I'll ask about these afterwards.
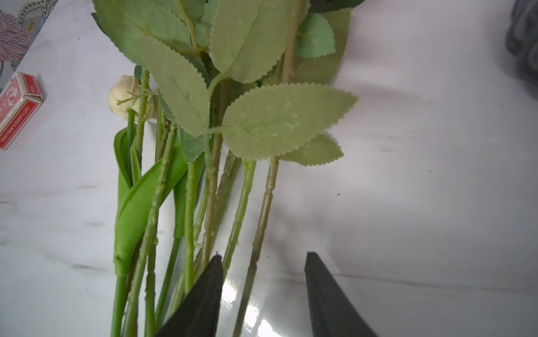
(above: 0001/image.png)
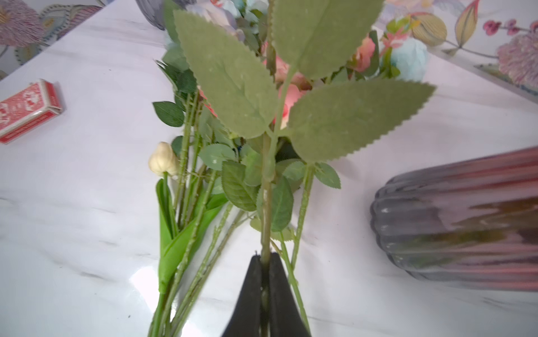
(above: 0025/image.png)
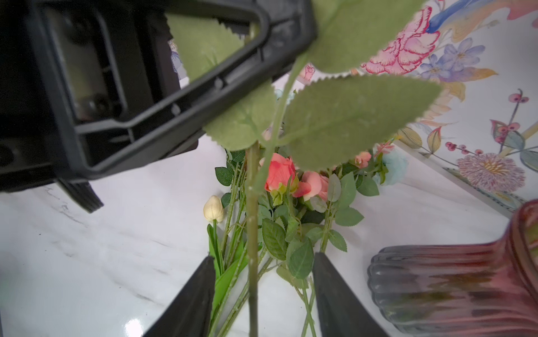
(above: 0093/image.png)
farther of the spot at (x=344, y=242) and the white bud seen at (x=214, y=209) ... white bud seen at (x=214, y=209)
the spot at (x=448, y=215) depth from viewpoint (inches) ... 13.7
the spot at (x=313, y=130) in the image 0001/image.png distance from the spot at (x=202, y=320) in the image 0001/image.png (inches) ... 3.2
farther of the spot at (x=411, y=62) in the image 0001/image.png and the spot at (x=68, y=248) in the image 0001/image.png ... spot at (x=68, y=248) in the image 0001/image.png
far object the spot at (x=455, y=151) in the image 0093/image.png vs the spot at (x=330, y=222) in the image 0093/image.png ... spot at (x=455, y=151) in the image 0093/image.png
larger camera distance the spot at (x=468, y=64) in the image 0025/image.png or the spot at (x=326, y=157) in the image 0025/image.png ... spot at (x=468, y=64) in the image 0025/image.png
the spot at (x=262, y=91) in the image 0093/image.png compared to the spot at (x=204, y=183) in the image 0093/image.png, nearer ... spot at (x=262, y=91) in the image 0093/image.png
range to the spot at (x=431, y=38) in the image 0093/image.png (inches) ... 12.8
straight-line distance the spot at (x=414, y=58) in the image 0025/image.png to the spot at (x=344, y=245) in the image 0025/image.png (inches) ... 8.8
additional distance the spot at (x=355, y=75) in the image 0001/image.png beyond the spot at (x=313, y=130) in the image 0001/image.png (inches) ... 1.8
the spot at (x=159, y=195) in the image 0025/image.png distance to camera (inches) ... 8.9
